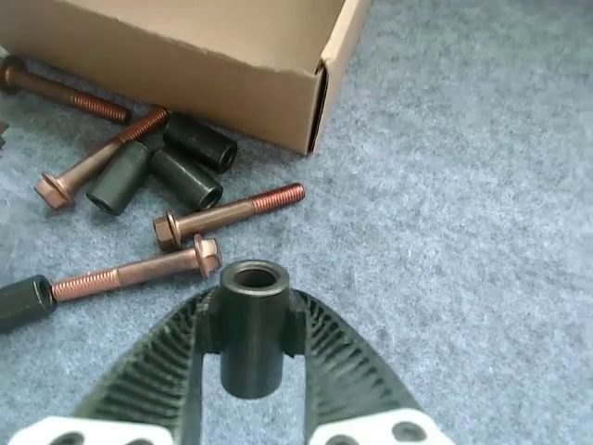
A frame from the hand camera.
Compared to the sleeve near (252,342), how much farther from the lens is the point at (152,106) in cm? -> ~11.4 cm
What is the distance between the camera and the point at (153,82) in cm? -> ~20.3 cm
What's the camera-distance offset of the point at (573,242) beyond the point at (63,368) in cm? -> ~3.9 cm
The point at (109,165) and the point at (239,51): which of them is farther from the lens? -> the point at (239,51)
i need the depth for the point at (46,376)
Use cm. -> ~17.6 cm
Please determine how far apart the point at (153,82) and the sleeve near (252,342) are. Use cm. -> ~14.4 cm
